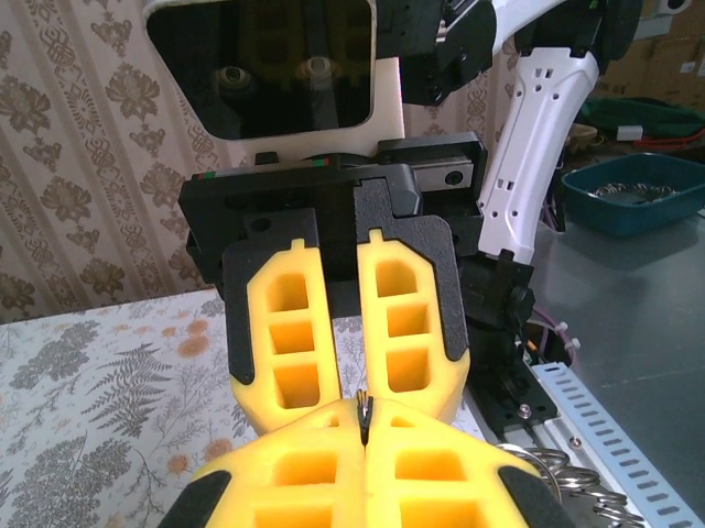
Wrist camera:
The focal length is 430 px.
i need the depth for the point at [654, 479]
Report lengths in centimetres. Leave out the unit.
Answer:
36.8
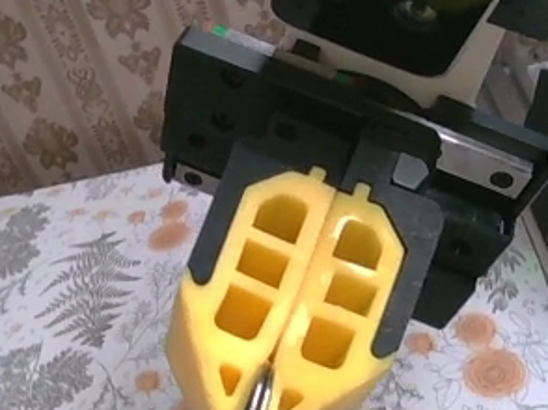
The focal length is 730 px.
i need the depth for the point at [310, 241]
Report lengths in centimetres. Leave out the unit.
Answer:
16.5
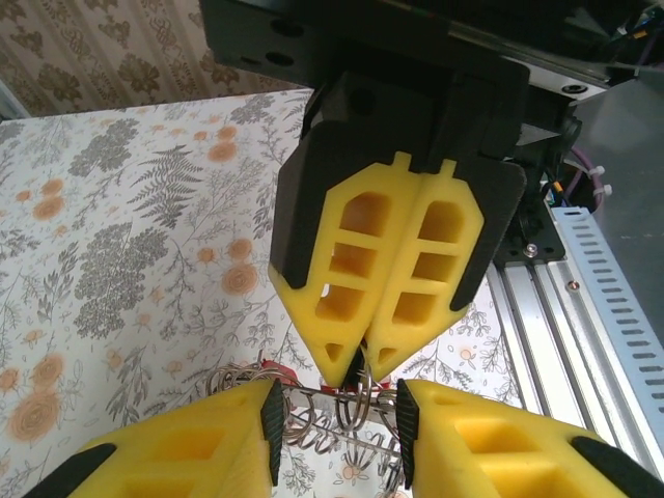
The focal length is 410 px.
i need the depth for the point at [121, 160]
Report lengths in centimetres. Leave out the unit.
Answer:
57.3
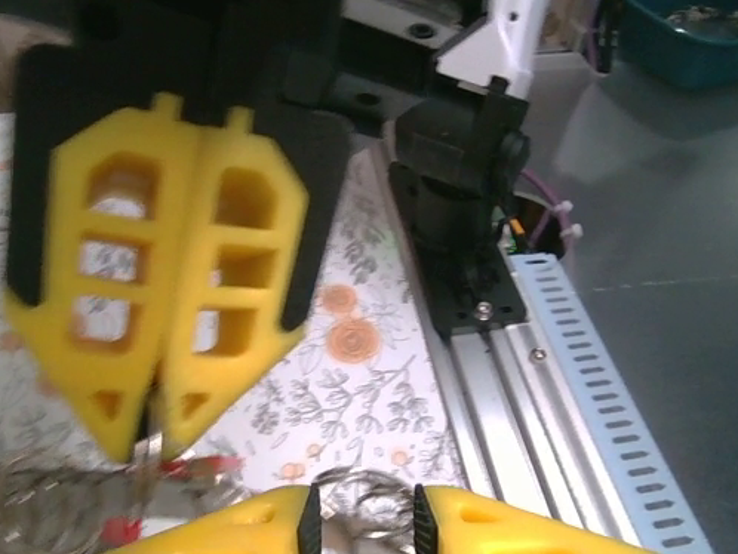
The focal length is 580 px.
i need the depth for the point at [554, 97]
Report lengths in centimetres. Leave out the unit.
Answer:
65.2
